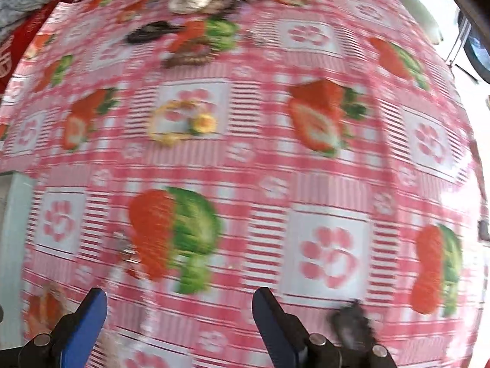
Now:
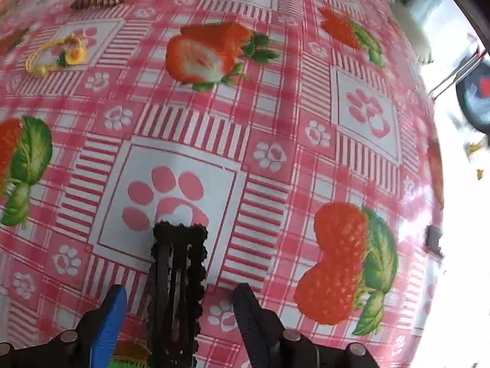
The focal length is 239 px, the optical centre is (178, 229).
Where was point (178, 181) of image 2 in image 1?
[334, 236]
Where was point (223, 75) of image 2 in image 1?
[339, 139]
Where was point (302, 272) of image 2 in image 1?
[411, 282]
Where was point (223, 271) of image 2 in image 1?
[370, 294]
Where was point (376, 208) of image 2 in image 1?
[446, 222]
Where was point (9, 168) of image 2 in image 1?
[172, 240]
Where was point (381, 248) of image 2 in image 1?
[452, 251]
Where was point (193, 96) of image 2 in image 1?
[325, 163]
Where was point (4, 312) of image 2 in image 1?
out of view
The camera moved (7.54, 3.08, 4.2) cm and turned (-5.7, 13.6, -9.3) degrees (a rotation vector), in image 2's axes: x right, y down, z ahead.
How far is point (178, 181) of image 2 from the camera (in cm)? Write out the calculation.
In image 1: (334, 236)
Lens distortion: too large to triangulate
Depth: about 13.0 cm
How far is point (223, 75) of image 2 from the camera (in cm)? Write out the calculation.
In image 1: (339, 139)
Lens distortion: too large to triangulate
Depth: about 13.4 cm
